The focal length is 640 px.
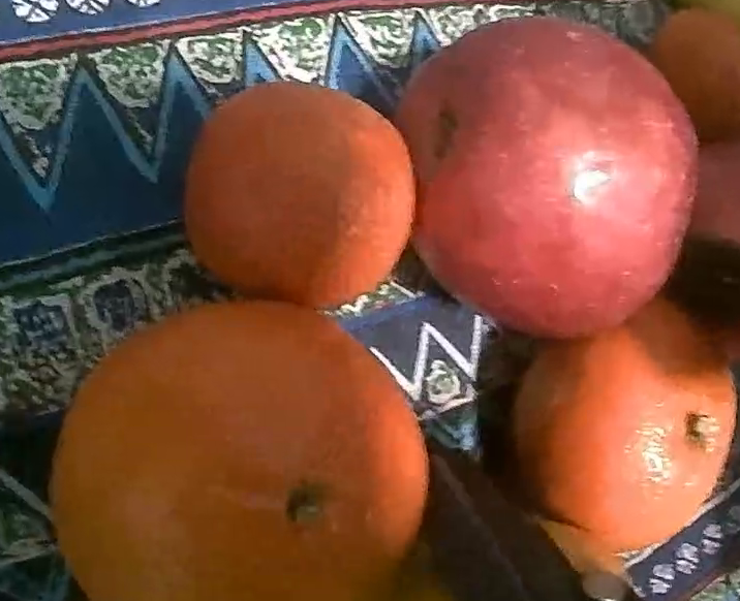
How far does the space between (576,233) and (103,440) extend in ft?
0.28

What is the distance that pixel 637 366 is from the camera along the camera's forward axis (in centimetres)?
13.3

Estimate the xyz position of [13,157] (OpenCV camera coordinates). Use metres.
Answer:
(-0.074, -0.031, 0.116)

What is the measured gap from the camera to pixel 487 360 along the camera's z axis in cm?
16.8

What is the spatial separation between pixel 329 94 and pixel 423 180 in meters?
0.02

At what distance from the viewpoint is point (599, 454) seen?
0.13 meters

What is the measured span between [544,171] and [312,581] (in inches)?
2.94

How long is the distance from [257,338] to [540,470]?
3.29 inches

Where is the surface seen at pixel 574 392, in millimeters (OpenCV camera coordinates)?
(47, 21, 139)

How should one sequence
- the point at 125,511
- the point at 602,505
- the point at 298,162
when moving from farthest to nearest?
1. the point at 602,505
2. the point at 298,162
3. the point at 125,511

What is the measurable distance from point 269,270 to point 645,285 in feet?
0.24

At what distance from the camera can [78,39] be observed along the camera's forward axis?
125mm

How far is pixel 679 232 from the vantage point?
0.12 meters

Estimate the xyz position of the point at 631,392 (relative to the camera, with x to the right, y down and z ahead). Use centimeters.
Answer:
(5.9, 2.0, 13.2)

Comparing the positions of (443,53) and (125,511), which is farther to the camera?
(443,53)

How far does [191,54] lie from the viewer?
5.45 inches

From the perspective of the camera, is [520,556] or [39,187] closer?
[520,556]

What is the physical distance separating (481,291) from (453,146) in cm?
2.8

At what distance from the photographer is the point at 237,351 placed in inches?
3.64

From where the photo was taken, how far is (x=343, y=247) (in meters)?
0.11

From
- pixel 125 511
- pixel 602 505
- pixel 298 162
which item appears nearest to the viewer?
pixel 125 511

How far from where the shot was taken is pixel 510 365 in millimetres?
171
